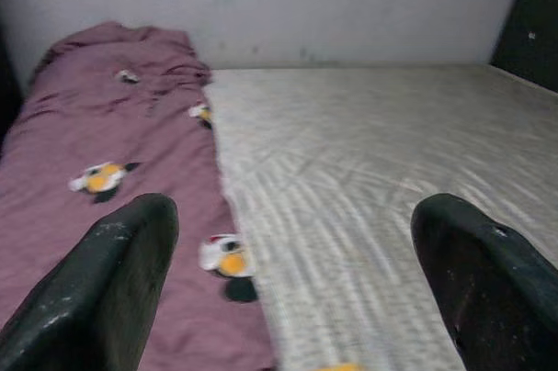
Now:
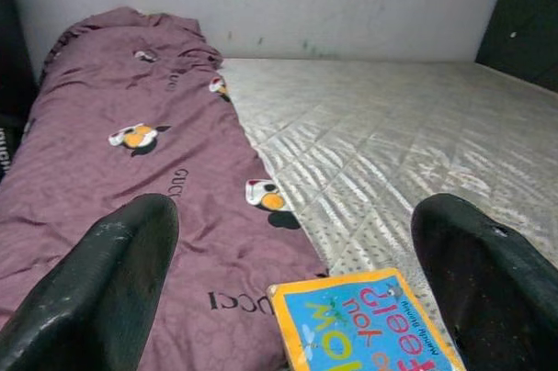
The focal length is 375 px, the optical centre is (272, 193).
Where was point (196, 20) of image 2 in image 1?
[184, 32]
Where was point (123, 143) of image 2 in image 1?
[84, 188]
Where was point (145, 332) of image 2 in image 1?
on the gripper
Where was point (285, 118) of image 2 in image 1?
[269, 146]
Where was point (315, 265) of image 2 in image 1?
[263, 355]
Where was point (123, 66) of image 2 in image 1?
[102, 90]
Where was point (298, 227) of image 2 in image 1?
[254, 299]
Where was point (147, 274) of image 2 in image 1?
on the gripper
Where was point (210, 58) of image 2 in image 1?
[196, 74]
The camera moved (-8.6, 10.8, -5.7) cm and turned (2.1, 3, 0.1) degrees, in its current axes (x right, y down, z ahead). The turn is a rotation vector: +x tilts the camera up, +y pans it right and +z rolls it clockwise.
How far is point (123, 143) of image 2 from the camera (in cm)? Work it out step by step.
In image 1: (84, 188)
Lens distortion: small
With the camera's turn undone = (84, 188) rotated by (-2.1, -3, -0.1) degrees = (59, 202)
Parallax in x = 59 − 123 = -64 px
Pixels from centre = 59 − 272 = -213 px
Depth = (focal length × move right − pixels from centre × move ahead) ÷ parallax = (375 × (-8.6) − (-213) × (-5.7)) ÷ (-64) = (-3225 − 1214.1) ÷ (-64) = -4439.1 ÷ (-64) = 69.4 cm
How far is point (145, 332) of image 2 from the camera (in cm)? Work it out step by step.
In image 1: it moves with the camera, so can't triangulate
Depth by eye ≈ 8.4 cm
